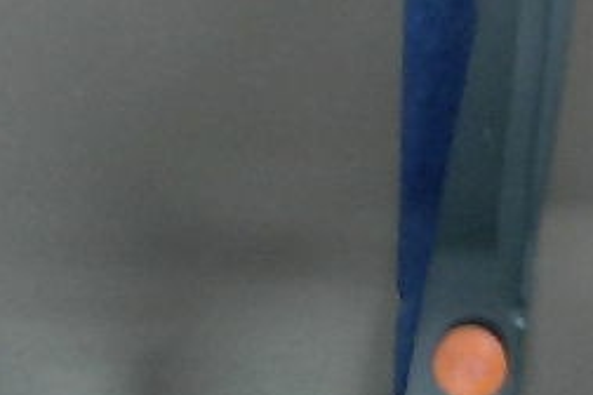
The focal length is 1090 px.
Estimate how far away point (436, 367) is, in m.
0.145
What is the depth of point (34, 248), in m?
0.151
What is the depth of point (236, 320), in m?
0.152
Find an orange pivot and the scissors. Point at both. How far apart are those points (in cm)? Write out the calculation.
Orange pivot: pixel (467, 363), depth ≈ 14.4 cm
Scissors: pixel (504, 135), depth ≈ 14.5 cm
Offset in the image plane ≈ 3.1 cm
Depth offset = 14.5 - 14.4 = 0.1 cm
Distance = sqrt(offset in the image plane^2 + depth offset^2) = sqrt(3.1^2 + 0.1^2) = 3.1 cm
